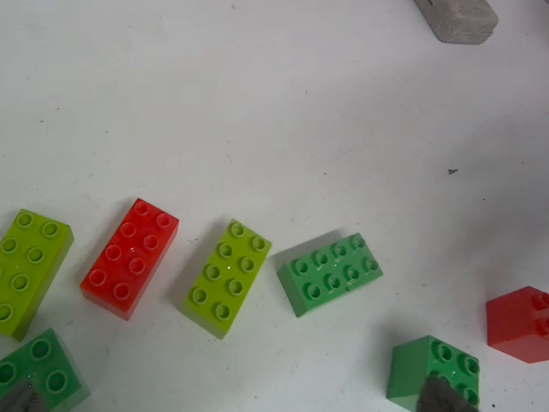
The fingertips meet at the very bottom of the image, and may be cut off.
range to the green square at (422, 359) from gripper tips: 0.175 m.
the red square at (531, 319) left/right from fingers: Right: 0.194 m.
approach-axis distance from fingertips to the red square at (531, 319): 0.119 m.
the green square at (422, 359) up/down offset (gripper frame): Down: 0.098 m.
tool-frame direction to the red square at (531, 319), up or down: Down.
